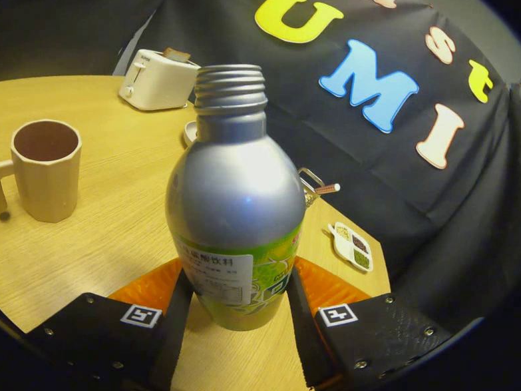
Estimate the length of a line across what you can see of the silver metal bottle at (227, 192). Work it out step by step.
Real span ≈ 5.6 cm
Edges: (170, 177), (304, 214)
Span in pixels = sqrt((304 - 170)^2 + (214 - 177)^2) = 139 px
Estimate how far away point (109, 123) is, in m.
0.41
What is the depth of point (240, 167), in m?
0.08
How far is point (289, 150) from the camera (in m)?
0.75
